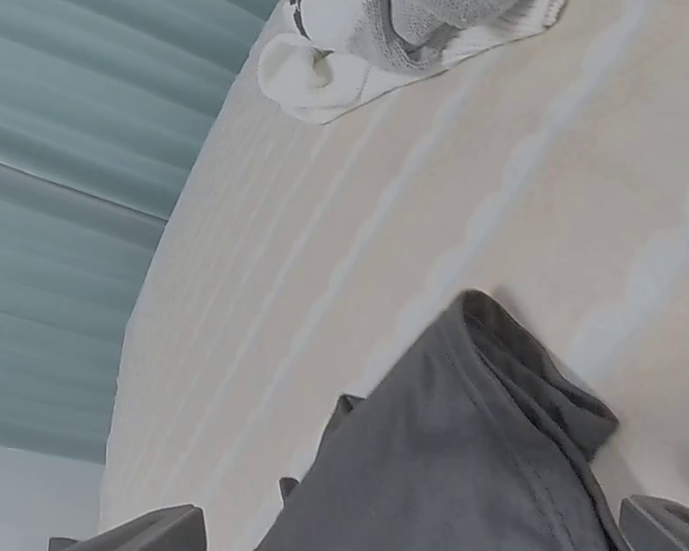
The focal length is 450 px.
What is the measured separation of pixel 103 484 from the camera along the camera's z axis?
1.07 m

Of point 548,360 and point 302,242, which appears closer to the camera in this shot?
point 548,360

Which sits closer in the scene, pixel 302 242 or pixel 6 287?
pixel 302 242

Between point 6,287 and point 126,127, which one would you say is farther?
point 6,287

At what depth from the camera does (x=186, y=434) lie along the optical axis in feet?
1.57

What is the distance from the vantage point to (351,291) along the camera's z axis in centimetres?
26.3

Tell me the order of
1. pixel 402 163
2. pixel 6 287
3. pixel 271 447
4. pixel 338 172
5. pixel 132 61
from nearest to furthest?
pixel 402 163, pixel 271 447, pixel 338 172, pixel 132 61, pixel 6 287

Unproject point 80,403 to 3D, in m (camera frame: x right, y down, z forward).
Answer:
(-1.317, 0.620, 2.064)

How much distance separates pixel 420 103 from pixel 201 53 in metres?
1.34

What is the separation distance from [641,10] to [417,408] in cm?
17.7

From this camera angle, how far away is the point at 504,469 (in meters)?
0.13

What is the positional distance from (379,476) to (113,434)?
1172 millimetres

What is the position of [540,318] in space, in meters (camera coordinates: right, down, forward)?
(0.067, 0.015, 0.147)

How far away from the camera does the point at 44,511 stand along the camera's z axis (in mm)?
1953

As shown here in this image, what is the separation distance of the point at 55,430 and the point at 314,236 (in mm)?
2453

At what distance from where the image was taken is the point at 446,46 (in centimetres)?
23.4

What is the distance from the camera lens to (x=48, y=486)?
2067 mm

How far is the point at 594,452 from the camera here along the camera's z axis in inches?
4.46

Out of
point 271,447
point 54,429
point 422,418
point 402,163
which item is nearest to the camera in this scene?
point 422,418

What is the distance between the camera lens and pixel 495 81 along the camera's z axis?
8.12 inches

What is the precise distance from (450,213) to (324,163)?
0.18m

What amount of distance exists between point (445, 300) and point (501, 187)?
5.4 centimetres

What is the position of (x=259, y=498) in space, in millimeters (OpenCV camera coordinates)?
(-60, 150, 289)
